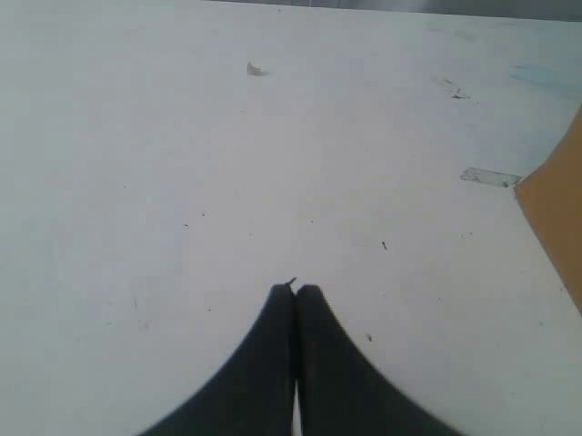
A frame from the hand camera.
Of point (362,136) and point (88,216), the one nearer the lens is point (88,216).
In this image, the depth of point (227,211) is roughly 324 mm.
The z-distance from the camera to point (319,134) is 411 mm.
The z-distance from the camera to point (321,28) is 599 mm.
